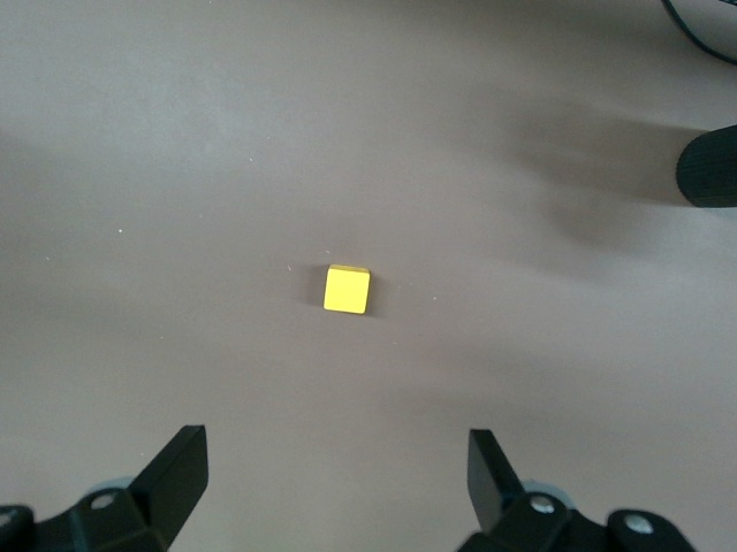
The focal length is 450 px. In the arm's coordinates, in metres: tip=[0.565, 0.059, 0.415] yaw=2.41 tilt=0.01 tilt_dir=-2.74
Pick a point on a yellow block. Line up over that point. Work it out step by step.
Yellow block: pixel (347, 286)
Going straight down, the gripper lands at: (358, 293)
Gap right in the image ~ -0.013 m
Gap up in the image ~ 0.008 m
Image right, in the arm's axes = (cos(yaw), sin(yaw)) = (cos(2.41), sin(2.41)) = (-0.744, 0.668)
Image up, in the arm's axes = (-sin(yaw), cos(yaw)) = (-0.668, -0.744)
Move = gap right * image right + gap up * image up = -0.013 * (-0.744, 0.668) + 0.008 * (-0.668, -0.744) = (0.004, -0.015) m
Goal = tip + move = (0.565, 0.059) + (0.004, -0.015) = (0.569, 0.044) m
Length of the move = sqrt(0.004**2 + (-0.015)**2) = 0.016 m
Already lined up (within 0.02 m)? 0.016 < 0.02, so yes
